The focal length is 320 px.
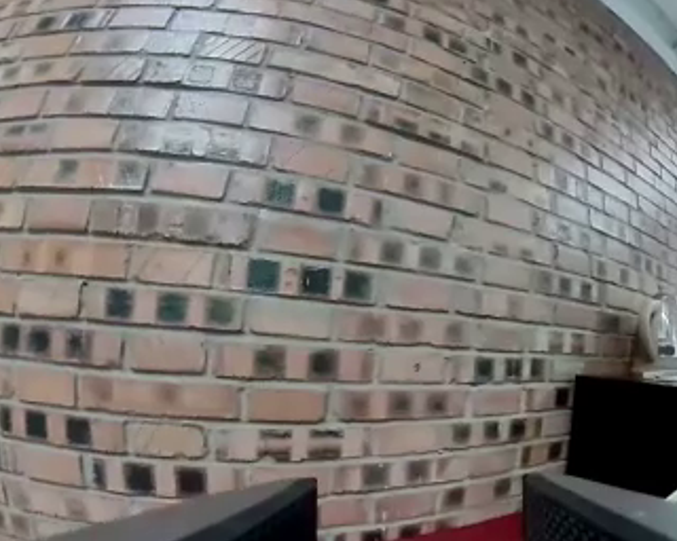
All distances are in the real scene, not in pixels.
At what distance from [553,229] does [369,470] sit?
1.967 feet

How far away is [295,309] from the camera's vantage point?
439 millimetres

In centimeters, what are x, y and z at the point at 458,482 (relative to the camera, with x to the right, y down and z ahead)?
(19.6, 37.2, 45.0)

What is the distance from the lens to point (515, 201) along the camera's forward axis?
1.855 ft

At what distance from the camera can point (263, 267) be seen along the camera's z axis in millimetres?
440

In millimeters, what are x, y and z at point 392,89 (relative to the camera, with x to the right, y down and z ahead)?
(81, -319, 536)

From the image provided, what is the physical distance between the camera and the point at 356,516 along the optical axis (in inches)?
16.06

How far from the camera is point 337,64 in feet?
1.711

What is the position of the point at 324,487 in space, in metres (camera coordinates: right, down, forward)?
(-0.034, 0.312, 0.406)

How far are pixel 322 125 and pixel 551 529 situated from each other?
0.533m

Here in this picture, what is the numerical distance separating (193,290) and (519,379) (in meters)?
0.565

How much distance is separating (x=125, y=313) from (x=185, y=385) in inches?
4.69

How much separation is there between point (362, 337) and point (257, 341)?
14.6cm

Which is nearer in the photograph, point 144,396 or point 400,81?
point 144,396

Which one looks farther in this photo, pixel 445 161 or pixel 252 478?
pixel 445 161

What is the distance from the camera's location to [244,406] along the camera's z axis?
0.405 metres

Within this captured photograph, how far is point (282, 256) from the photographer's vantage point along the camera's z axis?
448 millimetres

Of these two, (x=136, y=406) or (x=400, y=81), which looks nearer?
(x=136, y=406)

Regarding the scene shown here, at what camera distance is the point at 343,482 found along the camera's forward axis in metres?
0.413

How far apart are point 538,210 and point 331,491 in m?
0.653

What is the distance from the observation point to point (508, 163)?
577 mm
